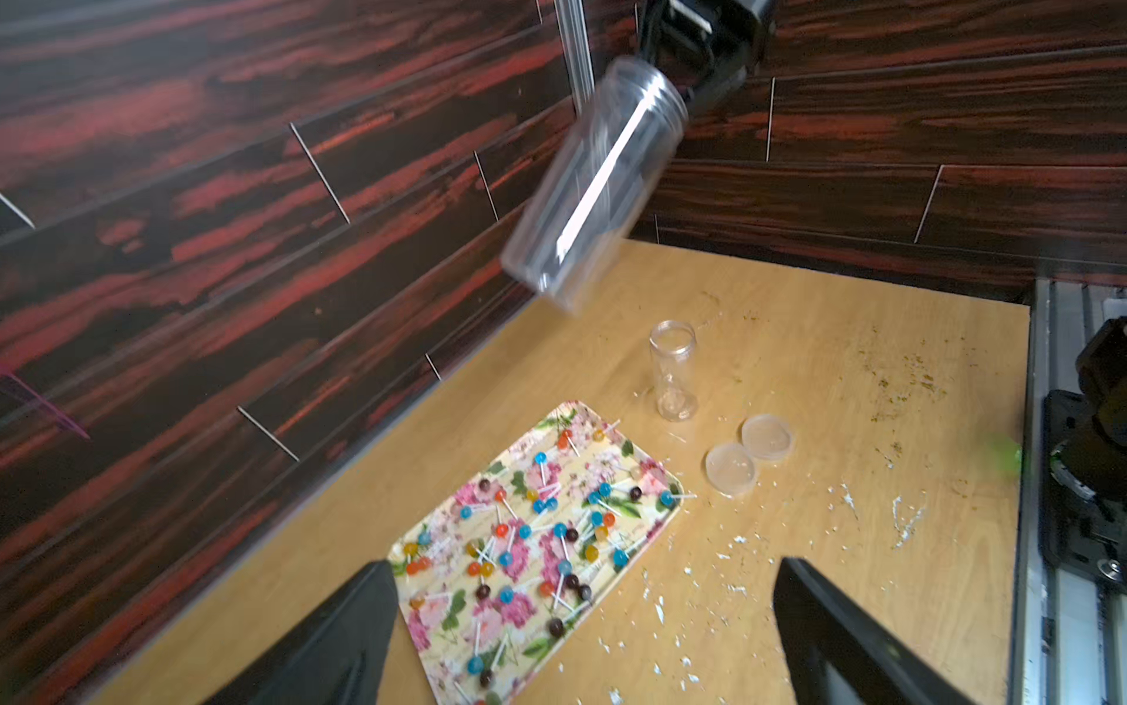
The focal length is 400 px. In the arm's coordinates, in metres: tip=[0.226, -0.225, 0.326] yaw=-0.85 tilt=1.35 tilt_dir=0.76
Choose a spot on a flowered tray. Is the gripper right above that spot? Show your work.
Flowered tray: at (483, 635)
Spot straight below the gripper: below the picture
Gap right in the picture ~ -0.160 m
Gap up in the picture ~ 0.092 m
Picture right, in the arm's axes = (cos(yaw), sin(yaw)) = (cos(-0.85), sin(-0.85)) = (0.660, -0.751)
Picture up, in the arm's axes = (-sin(yaw), cos(yaw)) = (0.751, 0.660)
Move = gap right * picture right + gap up * picture up = -0.160 * (0.660, -0.751) + 0.092 * (0.751, 0.660) = (-0.037, 0.181) m
Target = tip + move = (0.226, -0.225) + (-0.037, 0.181) = (0.189, -0.044) m
Length of the move = sqrt((-0.037)**2 + 0.181**2) = 0.185 m
Lined up (within 0.02 m)? 0.185 >= 0.02, so no
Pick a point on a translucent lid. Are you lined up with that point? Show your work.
Translucent lid: at (765, 434)
Spot straight below the gripper: below the picture
Gap right in the picture ~ 0.161 m
Gap up in the picture ~ 0.263 m
Picture right, in the arm's axes = (cos(yaw), sin(yaw)) = (cos(-0.85), sin(-0.85)) = (0.660, -0.751)
Picture up, in the arm's axes = (-sin(yaw), cos(yaw)) = (0.751, 0.660)
Move = gap right * picture right + gap up * picture up = 0.161 * (0.660, -0.751) + 0.263 * (0.751, 0.660) = (0.304, 0.053) m
Target = tip + move = (0.226, -0.225) + (0.304, 0.053) = (0.530, -0.172) m
Length of the move = sqrt(0.304**2 + 0.053**2) = 0.309 m
Lined up (within 0.02 m)? 0.309 >= 0.02, so no
